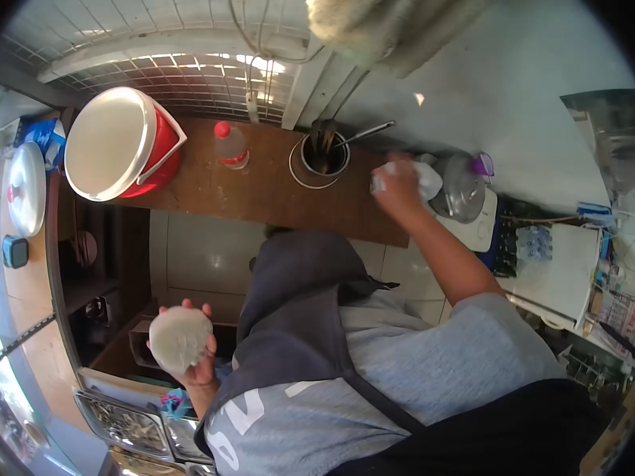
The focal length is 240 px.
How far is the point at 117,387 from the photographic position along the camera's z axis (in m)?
0.429

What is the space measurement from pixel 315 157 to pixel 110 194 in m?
0.553

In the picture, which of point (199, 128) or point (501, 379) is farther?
point (199, 128)

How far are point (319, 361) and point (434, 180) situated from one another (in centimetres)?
54.0

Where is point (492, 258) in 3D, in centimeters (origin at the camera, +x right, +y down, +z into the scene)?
(99.1, 9.8, 111.6)

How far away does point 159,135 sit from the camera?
46.0 centimetres

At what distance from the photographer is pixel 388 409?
11.7 centimetres

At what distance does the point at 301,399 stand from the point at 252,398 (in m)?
0.039

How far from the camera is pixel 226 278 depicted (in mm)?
1159

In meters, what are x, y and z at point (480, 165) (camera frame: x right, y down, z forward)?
(0.620, -0.284, 0.745)

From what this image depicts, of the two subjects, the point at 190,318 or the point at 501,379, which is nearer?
the point at 501,379

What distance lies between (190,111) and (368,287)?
777mm

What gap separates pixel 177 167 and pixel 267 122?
330 mm

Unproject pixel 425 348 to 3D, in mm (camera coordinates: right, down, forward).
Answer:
(73, 71, 138)

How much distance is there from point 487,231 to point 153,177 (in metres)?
1.440

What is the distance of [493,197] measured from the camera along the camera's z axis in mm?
1025

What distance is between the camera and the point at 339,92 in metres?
0.507

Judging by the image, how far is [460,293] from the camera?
11.78 inches

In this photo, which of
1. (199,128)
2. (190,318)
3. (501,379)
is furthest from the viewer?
(199,128)

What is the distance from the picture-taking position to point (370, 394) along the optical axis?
0.127m

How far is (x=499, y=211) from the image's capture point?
111.1cm

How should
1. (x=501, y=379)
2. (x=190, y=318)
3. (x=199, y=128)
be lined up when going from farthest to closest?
(x=199, y=128), (x=190, y=318), (x=501, y=379)
